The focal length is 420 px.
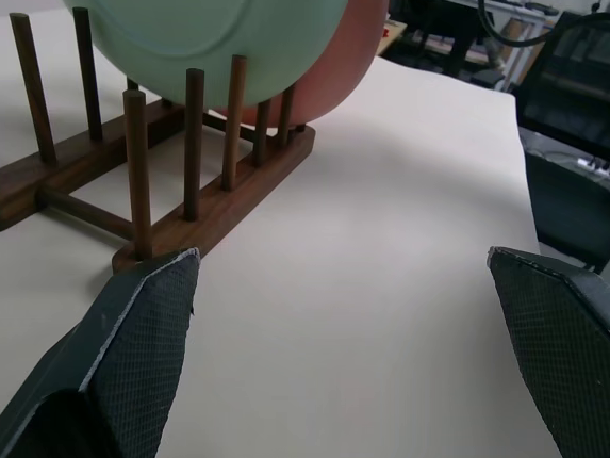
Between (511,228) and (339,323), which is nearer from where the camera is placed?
(339,323)

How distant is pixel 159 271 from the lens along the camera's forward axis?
79mm

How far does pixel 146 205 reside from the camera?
0.570 feet

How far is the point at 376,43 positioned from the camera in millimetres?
270

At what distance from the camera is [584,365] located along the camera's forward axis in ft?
0.22

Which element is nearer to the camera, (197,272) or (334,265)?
(197,272)

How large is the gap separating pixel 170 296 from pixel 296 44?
0.16 meters

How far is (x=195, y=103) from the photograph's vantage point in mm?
180

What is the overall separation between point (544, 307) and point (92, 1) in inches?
10.09

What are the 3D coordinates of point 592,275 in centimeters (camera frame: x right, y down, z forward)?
(5.2, 0.8, 7.5)

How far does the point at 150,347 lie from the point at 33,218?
193 mm

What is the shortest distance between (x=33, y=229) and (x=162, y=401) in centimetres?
18.3

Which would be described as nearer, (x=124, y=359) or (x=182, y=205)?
(x=124, y=359)

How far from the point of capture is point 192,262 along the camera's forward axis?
0.10 m

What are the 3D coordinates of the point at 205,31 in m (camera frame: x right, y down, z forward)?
(-0.049, -0.098, 0.206)

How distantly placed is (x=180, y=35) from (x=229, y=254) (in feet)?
0.38

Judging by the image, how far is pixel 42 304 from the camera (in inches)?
7.15

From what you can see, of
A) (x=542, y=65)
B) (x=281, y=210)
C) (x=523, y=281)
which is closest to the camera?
(x=523, y=281)

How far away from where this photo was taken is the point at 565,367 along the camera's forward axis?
73 millimetres

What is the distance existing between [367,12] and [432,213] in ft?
0.47

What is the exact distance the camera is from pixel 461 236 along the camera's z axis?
0.29m

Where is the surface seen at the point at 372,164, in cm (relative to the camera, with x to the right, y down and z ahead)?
(5.6, -5.4, 35.1)

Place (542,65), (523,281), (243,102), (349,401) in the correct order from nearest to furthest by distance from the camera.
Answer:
(523,281), (349,401), (243,102), (542,65)
